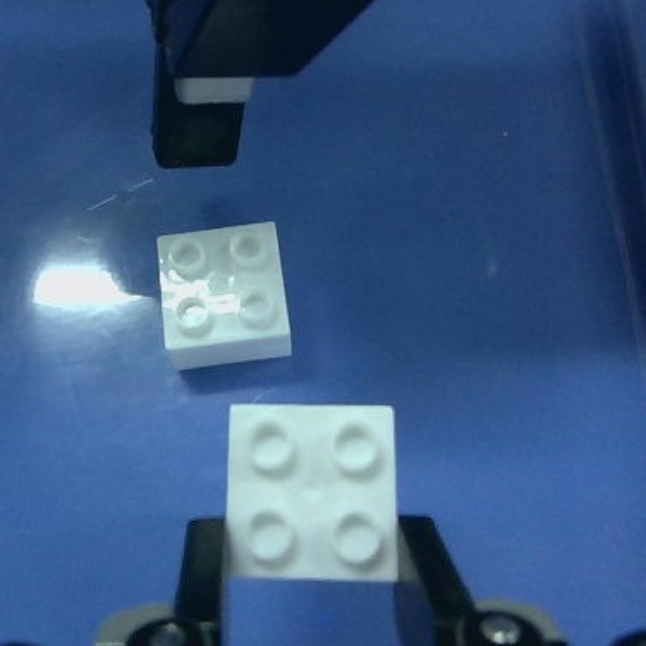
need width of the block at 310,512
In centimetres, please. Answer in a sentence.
The real width of the block at 310,512 is roughly 3.1 centimetres.
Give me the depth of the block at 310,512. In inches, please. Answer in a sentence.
From the lens, the block at 310,512 is about 5.8 inches away.
